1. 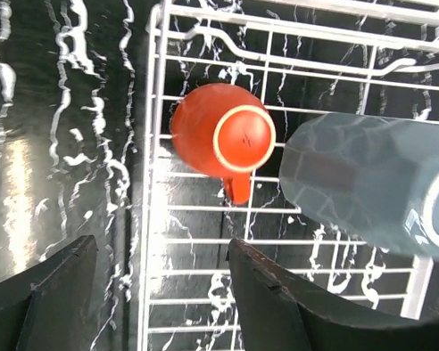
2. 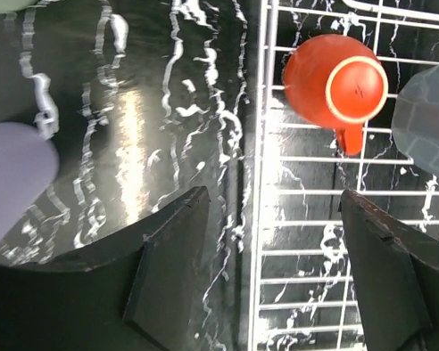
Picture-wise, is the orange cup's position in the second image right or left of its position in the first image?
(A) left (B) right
(B)

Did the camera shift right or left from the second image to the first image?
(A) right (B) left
(A)

